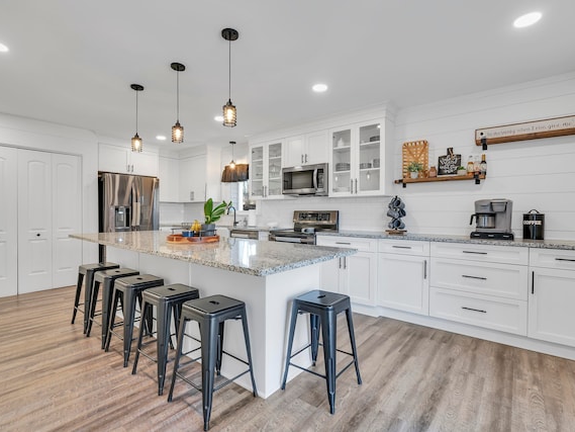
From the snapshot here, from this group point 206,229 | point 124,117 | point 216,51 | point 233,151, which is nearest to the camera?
point 216,51

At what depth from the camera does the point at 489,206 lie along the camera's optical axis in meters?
3.06

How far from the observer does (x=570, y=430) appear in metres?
1.68

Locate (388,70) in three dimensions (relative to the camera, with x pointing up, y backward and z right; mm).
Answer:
(1322, -2839, 917)

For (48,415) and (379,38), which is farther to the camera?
(379,38)

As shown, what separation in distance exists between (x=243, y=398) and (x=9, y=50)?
3.17 m

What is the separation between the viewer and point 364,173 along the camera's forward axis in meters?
3.90

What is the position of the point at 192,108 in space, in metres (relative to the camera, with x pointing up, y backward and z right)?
(1.32, -3.84, -1.17)

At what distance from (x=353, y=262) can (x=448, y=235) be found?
3.56 feet

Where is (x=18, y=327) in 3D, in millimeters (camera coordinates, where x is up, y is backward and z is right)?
(-1091, -3041, -2640)

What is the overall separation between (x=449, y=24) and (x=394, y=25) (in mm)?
371

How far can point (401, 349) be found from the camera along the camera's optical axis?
265 centimetres

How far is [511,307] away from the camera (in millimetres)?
2714

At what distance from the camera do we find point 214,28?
2193 millimetres

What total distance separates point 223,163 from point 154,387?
178 inches

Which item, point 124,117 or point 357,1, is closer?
point 357,1

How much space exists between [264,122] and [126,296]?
298 cm

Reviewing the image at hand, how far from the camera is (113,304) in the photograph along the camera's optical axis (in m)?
2.63

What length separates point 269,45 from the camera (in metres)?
2.40

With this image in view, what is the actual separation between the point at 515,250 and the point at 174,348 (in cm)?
301

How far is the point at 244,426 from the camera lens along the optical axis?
5.49ft

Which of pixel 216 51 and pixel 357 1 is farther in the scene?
pixel 216 51

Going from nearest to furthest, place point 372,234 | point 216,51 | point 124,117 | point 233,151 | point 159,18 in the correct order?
point 159,18
point 216,51
point 372,234
point 124,117
point 233,151
